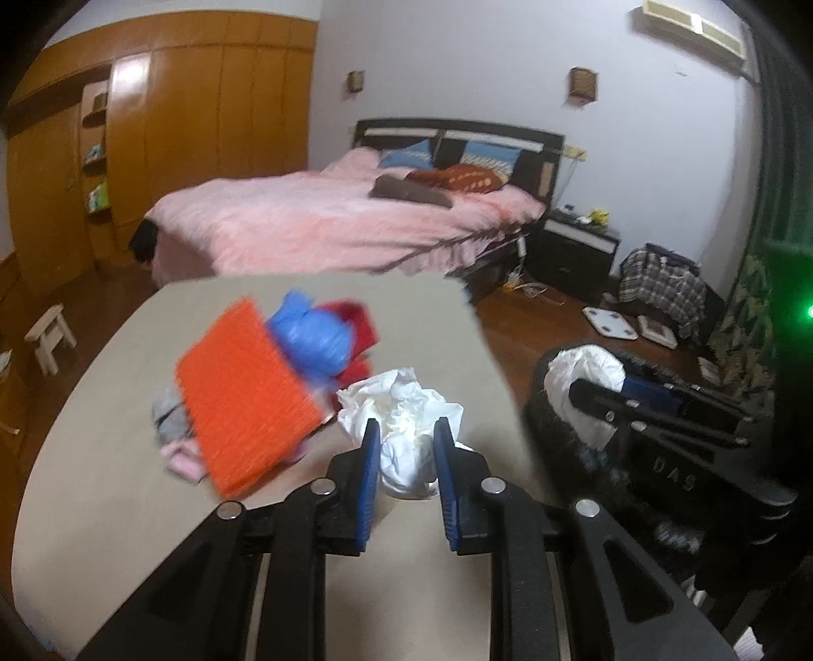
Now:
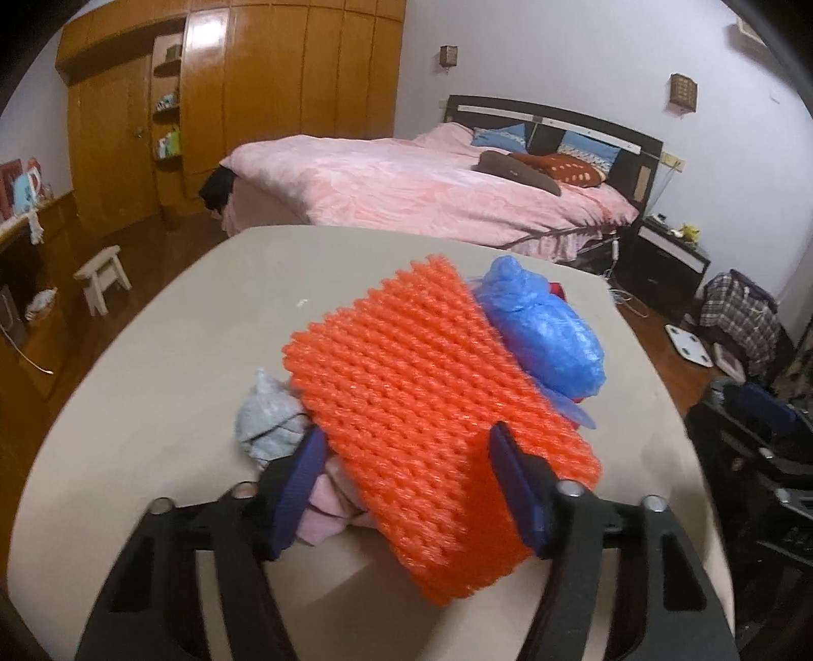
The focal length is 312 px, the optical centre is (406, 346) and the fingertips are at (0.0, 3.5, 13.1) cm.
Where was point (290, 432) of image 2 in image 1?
[177, 416]
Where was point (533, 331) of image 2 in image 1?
[289, 335]
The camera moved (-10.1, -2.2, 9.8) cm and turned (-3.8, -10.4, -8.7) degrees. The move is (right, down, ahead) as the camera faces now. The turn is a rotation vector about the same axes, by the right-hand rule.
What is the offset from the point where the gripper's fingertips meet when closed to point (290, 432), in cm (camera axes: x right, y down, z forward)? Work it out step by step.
Match in image 1: (177, 416)
Lens distortion: too large to triangulate
Depth: about 13.7 cm
Right of the camera: about -5.5 cm
Down from the camera: about 4.1 cm
Offset = (right, down, depth) - fingertips = (-5.5, 4.1, 13.7) - (0.0, 3.5, 13.1) = (-5.5, 0.6, 0.6) cm
Would the fingertips close on that exact spot? no
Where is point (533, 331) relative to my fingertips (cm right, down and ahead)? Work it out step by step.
Match in image 1: (289, 335)
Lens distortion: too large to triangulate
Depth: about 13.6 cm
Right of the camera: about 5.9 cm
Down from the camera: about -0.7 cm
Offset = (right, down, depth) - fingertips = (5.9, -0.7, 13.6) - (0.0, 3.5, 13.1) = (5.9, -4.2, 0.5) cm
Would the fingertips close on that exact spot? no
